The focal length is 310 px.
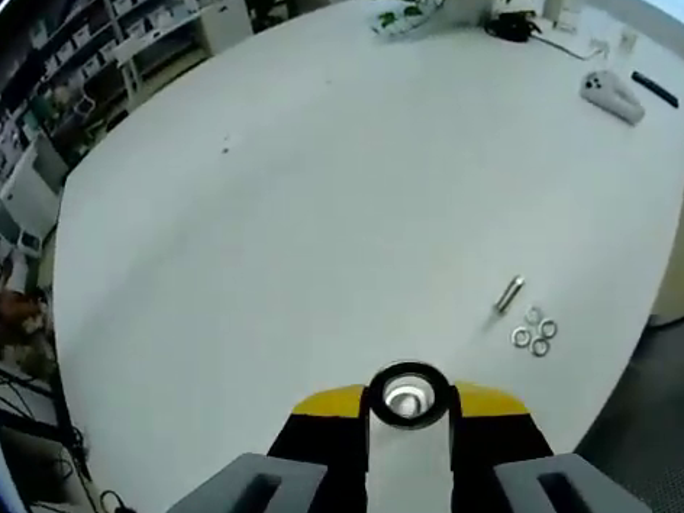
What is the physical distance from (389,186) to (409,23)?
1.730 feet

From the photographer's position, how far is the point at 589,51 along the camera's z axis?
48.7 cm

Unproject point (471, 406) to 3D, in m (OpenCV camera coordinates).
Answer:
(0.037, 0.046, 0.079)

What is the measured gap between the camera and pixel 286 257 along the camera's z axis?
333 millimetres

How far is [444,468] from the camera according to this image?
20.0cm

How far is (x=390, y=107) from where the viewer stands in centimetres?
43.3

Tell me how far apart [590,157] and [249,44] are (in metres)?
0.952

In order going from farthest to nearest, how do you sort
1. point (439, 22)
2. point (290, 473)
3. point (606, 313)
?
point (439, 22), point (606, 313), point (290, 473)

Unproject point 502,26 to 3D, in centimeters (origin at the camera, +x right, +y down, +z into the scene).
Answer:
(36.6, -58.4, 52.9)

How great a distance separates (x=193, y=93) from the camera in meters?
0.648

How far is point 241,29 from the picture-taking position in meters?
2.114

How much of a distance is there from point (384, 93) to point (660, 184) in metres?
0.487

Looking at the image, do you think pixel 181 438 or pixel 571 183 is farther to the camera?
pixel 571 183

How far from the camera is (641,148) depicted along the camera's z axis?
0.307 metres

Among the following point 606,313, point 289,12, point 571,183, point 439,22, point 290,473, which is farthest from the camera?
point 289,12

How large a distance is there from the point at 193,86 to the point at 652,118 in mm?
1131

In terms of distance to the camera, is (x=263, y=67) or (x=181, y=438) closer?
(x=181, y=438)

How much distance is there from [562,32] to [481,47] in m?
0.400

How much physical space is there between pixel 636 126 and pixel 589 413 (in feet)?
1.762

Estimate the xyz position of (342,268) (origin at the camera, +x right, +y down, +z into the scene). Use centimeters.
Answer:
(0.1, 1.2, 31.1)

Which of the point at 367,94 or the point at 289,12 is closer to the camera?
the point at 367,94

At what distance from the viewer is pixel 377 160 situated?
37.9 cm

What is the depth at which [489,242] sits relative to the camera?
29.0 cm
